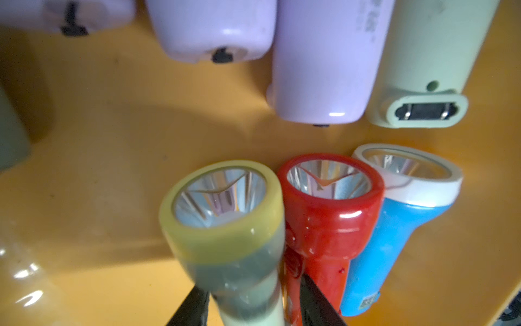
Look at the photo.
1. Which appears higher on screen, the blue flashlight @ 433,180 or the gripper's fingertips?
The blue flashlight @ 433,180.
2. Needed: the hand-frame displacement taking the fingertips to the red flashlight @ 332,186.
Right: 0.035 metres / up: 0.046 metres / forward: 0.010 metres.
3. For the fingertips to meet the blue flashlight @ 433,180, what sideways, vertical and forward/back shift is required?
Right: 0.078 metres / up: 0.050 metres / forward: 0.008 metres.
